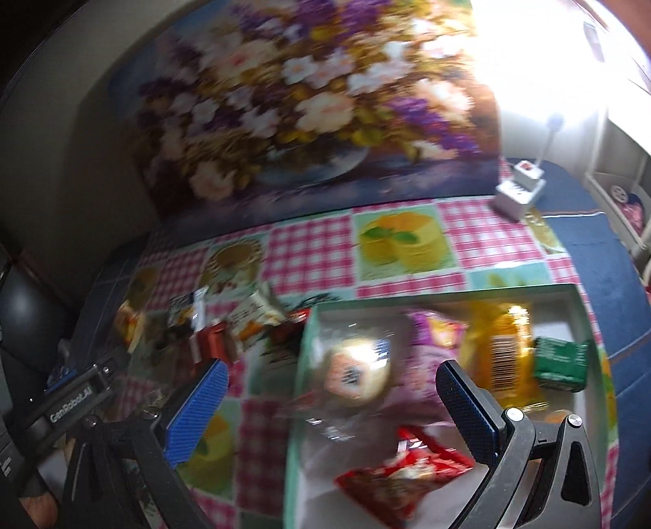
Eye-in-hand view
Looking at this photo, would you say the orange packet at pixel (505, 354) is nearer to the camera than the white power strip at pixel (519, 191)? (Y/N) Y
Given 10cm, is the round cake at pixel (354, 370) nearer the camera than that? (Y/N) N
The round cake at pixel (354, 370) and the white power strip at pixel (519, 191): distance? 32.5cm
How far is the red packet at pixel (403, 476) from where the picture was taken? 12.3cm
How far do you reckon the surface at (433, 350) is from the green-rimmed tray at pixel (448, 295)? 6.4cm
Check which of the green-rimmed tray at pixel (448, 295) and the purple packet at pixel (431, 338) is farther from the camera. The green-rimmed tray
